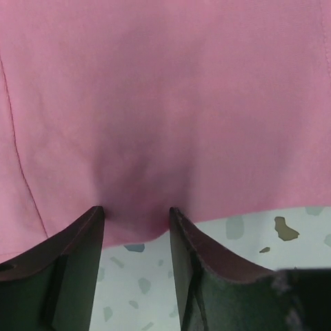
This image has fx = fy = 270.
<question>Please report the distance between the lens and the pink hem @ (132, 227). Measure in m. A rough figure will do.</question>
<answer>0.16 m</answer>
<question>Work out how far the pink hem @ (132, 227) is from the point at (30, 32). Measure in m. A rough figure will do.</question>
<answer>0.11 m</answer>
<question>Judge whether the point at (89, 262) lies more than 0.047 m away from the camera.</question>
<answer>yep</answer>
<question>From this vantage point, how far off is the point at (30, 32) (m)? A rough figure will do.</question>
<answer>0.12 m</answer>
